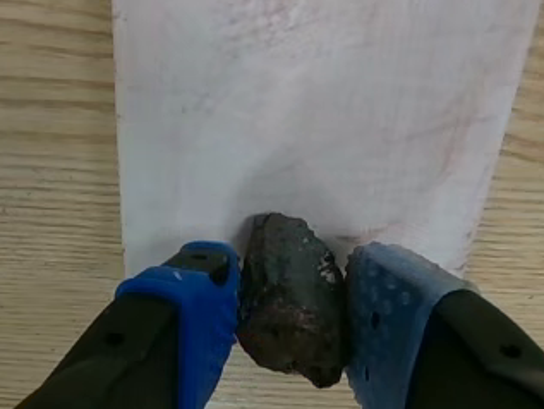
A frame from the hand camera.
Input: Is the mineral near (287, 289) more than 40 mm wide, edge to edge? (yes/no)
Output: no
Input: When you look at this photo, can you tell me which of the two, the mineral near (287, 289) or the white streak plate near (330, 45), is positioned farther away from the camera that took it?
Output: the mineral
